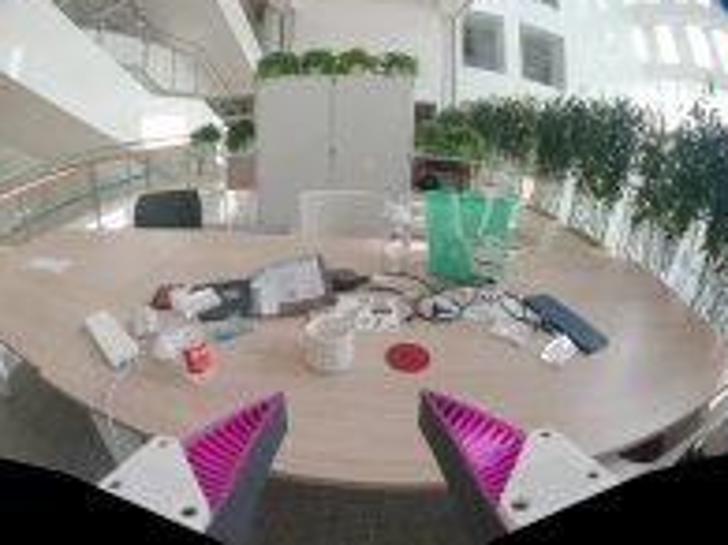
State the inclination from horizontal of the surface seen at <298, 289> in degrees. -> 15 degrees
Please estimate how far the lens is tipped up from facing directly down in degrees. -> 66 degrees
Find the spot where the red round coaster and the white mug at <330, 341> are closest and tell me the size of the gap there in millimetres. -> 67 millimeters
